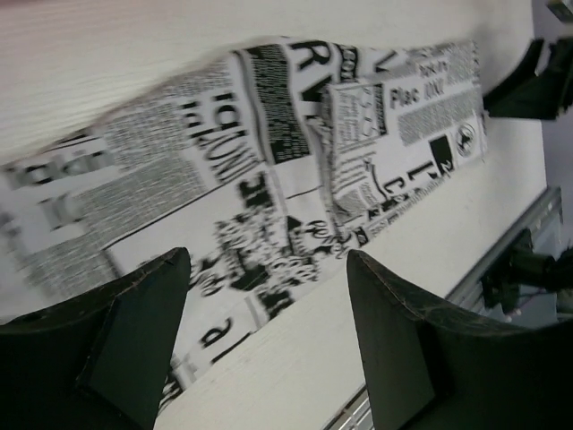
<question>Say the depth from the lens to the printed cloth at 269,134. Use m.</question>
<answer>Roughly 0.300 m.</answer>
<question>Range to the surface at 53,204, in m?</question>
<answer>Roughly 0.222 m.</answer>
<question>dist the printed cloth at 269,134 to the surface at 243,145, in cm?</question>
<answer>Roughly 2.7 cm.</answer>
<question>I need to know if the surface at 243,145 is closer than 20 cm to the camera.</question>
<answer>No.</answer>
